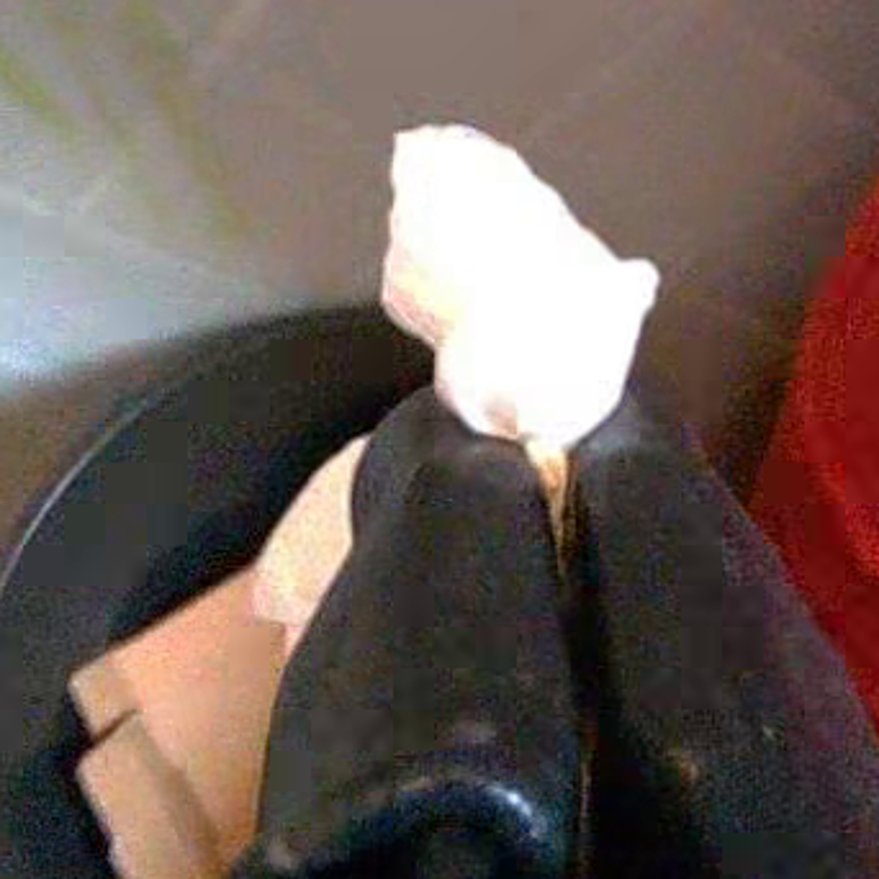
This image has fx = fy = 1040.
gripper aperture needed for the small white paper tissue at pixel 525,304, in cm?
2.4 cm.
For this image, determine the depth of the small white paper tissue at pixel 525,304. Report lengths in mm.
80 mm.
